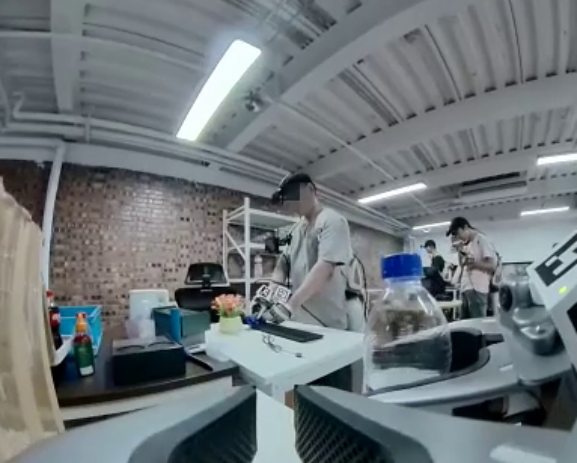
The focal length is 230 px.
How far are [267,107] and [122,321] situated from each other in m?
2.702

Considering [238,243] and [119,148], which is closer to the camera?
[119,148]

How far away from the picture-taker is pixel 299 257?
1299 millimetres

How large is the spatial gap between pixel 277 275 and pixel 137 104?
2.441m

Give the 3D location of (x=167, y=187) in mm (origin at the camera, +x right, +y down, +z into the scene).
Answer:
(-1510, -596, 2699)

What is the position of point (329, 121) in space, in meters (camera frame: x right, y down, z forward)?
(0.523, -1.421, 2.866)

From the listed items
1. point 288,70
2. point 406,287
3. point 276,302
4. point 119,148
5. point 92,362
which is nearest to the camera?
point 406,287

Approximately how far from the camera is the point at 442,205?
4848 mm

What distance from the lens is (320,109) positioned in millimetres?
2636

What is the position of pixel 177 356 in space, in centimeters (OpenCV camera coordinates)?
(-30.8, 33.6, 51.9)

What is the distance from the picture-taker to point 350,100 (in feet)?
8.121

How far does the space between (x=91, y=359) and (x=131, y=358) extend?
0.159 meters

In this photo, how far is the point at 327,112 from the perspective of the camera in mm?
2690

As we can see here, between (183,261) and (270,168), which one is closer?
(183,261)

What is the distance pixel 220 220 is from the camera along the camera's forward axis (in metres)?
3.123

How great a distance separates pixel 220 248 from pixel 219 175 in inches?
41.28

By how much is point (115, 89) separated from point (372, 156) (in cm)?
317.3

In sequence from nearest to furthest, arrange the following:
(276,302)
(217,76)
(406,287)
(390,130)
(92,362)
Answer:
(406,287)
(92,362)
(276,302)
(217,76)
(390,130)

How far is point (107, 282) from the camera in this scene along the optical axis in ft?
6.577

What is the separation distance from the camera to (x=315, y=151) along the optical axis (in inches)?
140.21

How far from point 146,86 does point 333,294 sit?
2597 mm

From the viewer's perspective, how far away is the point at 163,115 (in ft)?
7.872

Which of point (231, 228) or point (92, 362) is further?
point (231, 228)
